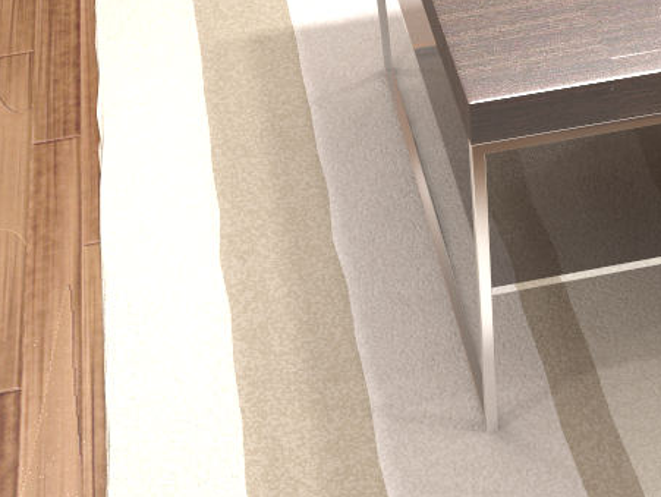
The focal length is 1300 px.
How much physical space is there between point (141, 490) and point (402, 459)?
35 cm

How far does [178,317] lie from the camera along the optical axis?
77.3 inches

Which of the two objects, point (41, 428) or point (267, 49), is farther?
point (267, 49)

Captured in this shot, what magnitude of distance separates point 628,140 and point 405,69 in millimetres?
693

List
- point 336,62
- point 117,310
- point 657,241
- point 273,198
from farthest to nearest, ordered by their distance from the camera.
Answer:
point 336,62, point 273,198, point 117,310, point 657,241

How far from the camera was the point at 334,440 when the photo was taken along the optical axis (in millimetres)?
1754

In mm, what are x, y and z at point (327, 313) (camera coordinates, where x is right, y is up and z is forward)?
(-4, -96, 1931)

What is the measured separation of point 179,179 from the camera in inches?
86.5

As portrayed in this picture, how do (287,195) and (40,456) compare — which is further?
(287,195)

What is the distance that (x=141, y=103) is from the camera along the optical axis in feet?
7.74

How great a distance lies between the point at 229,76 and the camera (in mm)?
2395

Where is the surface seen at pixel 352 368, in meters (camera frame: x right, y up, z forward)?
(0.03, -0.17, 1.85)

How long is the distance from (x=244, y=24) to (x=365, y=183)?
0.54 m

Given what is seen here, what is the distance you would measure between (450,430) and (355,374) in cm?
17

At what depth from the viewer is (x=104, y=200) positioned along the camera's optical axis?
2.18 metres

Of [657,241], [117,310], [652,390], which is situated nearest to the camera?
[657,241]

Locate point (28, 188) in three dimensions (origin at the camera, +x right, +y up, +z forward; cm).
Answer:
(-50, 10, 224)

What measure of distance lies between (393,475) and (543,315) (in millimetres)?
351

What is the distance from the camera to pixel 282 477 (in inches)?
67.6

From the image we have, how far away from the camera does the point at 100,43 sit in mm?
2517

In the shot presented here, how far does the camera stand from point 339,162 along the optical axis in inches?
85.8

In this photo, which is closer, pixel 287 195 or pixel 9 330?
pixel 9 330

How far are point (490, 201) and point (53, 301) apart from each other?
2.41 feet
